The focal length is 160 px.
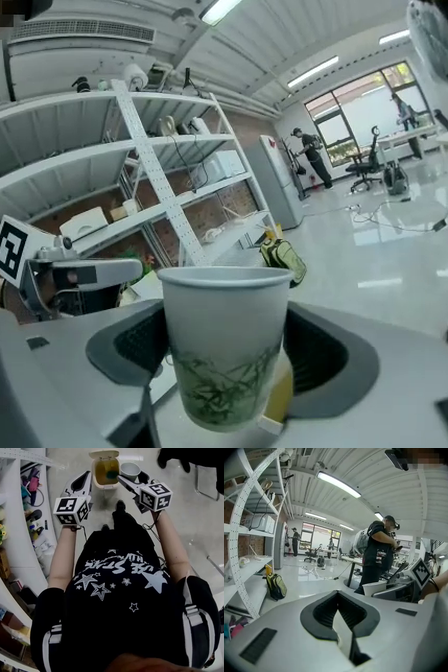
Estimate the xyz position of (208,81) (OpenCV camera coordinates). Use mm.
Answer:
(-268, -2402, 2127)

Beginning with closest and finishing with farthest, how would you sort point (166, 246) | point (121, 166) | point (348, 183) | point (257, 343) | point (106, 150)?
point (257, 343)
point (106, 150)
point (121, 166)
point (166, 246)
point (348, 183)

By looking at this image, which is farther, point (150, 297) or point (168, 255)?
point (168, 255)

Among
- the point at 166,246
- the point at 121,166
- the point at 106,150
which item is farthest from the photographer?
the point at 166,246

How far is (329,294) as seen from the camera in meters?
0.932

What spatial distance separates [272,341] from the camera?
0.207 ft

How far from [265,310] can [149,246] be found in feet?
4.696

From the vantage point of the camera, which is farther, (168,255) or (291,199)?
(291,199)

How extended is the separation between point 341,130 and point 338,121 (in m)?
0.273

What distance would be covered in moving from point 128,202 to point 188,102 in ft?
3.525

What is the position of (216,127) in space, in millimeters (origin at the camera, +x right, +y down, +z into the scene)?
(-130, -1692, 2510)

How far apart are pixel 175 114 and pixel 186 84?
429 millimetres

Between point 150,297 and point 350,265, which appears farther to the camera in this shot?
point 350,265

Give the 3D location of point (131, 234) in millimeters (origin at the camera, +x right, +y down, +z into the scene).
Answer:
(-775, 86, 1226)

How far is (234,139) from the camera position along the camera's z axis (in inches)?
57.66

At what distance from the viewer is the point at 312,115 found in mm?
3697

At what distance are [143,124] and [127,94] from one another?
17.04 inches

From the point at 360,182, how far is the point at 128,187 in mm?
3597

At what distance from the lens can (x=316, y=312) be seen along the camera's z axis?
6.3 centimetres

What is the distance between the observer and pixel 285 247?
4.146ft

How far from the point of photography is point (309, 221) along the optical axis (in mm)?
2307

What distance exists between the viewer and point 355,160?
86.25 inches

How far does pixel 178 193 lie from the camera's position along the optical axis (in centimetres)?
169.5
